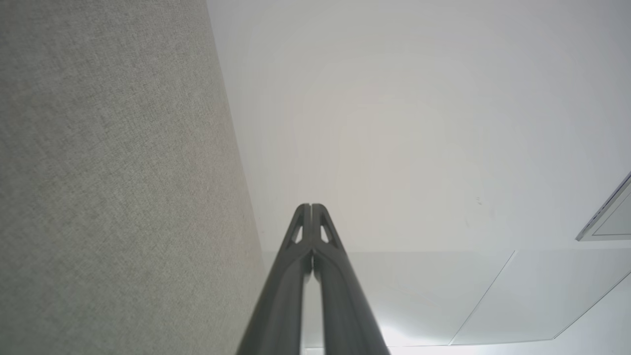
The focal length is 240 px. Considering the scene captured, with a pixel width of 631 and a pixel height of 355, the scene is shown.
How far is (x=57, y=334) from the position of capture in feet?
0.379

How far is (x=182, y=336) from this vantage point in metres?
0.212

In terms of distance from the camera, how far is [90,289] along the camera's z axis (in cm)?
13.5

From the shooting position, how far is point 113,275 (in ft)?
0.491

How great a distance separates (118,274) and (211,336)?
161 millimetres

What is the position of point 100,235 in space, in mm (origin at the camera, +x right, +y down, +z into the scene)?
(-130, 39, 143)

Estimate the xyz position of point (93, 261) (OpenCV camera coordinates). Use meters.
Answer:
(-0.130, 0.053, 0.137)

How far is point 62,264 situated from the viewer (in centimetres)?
12.0

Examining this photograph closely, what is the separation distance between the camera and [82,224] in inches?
5.18

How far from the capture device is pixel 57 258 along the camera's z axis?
0.117 metres

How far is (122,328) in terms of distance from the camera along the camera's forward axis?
0.154 m

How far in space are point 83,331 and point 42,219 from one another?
70 mm

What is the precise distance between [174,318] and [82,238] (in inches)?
4.56

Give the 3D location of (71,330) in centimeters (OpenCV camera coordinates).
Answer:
(-13.2, 8.7, 12.2)

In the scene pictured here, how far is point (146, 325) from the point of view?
0.173 m
